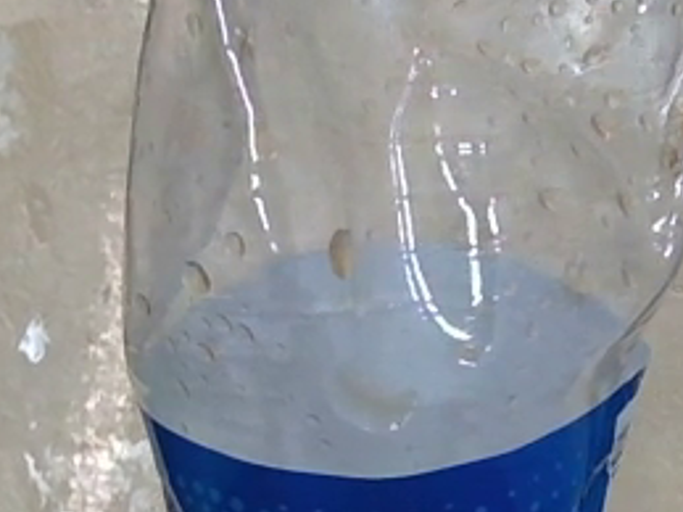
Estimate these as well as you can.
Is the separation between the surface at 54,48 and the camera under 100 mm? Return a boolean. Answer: false
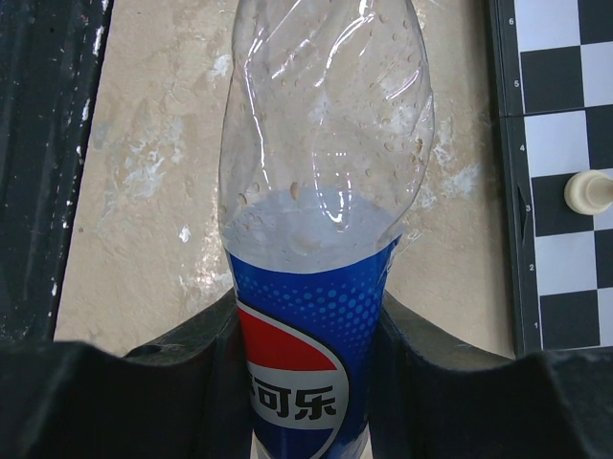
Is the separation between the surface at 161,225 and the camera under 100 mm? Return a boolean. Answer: false
